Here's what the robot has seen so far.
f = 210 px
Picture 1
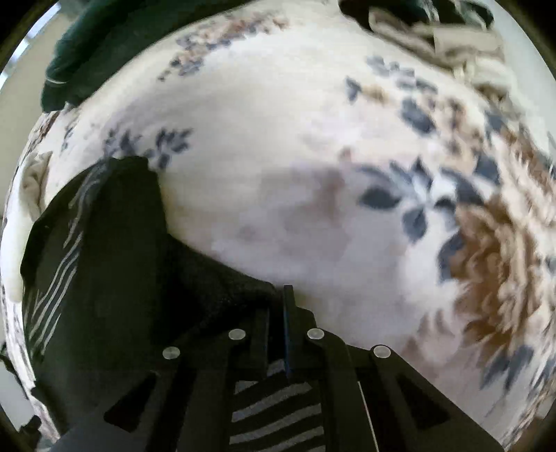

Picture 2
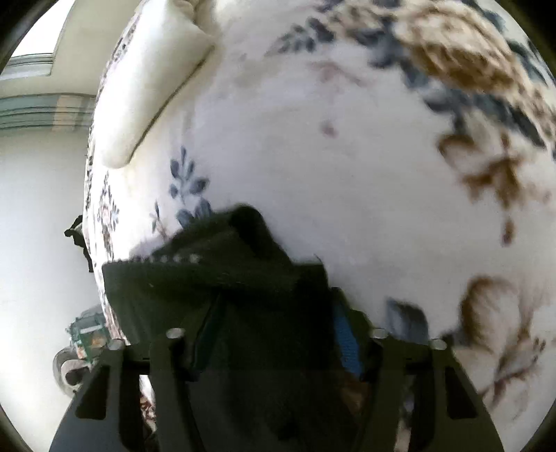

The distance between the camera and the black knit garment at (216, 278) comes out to one hundred eighteen millimetres.
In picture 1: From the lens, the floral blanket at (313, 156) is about one hundred sixty-seven millimetres away.
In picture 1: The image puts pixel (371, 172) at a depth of one hundred fifty-six millimetres.
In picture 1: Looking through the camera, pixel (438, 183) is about one hundred forty-three millimetres away.
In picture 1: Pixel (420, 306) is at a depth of one hundred twenty-seven millimetres.
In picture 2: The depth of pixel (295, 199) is one hundred thirty-four millimetres.
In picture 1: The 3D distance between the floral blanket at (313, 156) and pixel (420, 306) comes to one hundred forty-five millimetres.
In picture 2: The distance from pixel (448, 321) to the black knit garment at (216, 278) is one hundred forty-three millimetres.
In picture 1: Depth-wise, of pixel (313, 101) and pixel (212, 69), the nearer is pixel (313, 101).
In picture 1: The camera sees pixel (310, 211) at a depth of one hundred fifty-seven millimetres.
